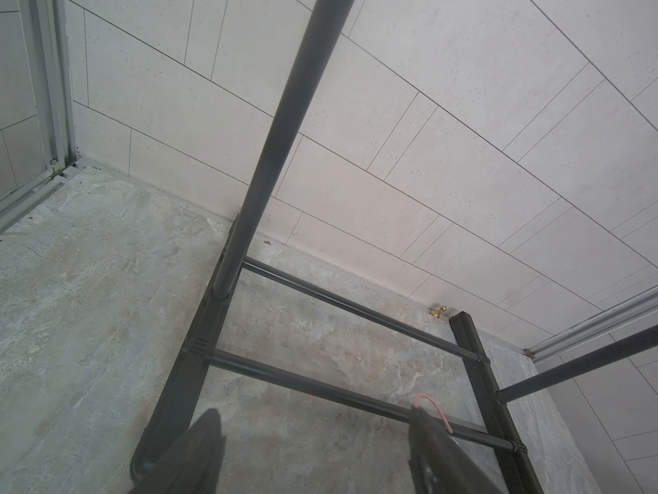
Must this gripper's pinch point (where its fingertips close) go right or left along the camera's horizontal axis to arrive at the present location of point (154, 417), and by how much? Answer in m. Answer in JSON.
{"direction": "left", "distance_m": 0.162}

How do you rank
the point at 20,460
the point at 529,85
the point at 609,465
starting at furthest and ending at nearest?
the point at 609,465
the point at 529,85
the point at 20,460

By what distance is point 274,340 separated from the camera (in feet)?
1.293

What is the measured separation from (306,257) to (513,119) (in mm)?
397

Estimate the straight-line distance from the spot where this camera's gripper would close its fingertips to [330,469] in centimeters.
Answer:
30.4

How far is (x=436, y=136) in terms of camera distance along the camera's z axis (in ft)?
1.475

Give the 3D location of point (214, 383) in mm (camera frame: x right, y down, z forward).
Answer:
(-137, 153, 318)

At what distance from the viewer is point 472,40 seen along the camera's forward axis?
37.6 cm

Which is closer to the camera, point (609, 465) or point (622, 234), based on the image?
point (622, 234)

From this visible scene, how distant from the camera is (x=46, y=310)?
275mm

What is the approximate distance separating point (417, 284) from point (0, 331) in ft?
2.146

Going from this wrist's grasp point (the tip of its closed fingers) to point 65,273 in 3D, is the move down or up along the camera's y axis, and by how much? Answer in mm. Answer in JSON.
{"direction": "up", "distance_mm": 25}

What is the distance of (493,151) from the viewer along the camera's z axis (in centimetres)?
46.4

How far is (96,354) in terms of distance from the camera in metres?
0.275

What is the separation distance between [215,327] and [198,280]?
0.087 metres

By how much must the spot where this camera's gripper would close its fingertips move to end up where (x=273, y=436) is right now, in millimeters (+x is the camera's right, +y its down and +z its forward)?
(-61, 156, 221)

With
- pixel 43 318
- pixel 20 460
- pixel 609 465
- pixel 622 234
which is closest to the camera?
pixel 20 460

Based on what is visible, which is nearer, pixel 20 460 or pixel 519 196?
pixel 20 460

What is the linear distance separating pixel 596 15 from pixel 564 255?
396mm

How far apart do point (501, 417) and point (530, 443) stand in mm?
106

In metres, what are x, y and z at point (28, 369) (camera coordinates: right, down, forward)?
(-0.283, 0.107, 0.241)

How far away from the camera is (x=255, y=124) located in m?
0.436

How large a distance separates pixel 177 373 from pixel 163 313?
0.289ft

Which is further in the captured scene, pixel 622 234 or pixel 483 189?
pixel 622 234

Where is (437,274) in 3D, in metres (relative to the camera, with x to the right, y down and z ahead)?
(0.242, 0.061, 0.626)

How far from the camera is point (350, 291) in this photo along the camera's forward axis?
55.2 cm

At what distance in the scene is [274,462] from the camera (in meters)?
0.298
